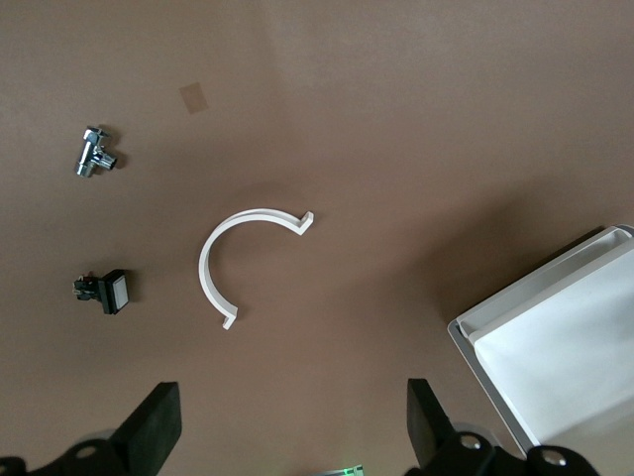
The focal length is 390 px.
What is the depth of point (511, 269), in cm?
54.4
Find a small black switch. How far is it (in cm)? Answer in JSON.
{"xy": [104, 292], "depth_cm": 48.3}
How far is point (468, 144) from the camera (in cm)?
47.4
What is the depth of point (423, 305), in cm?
55.7
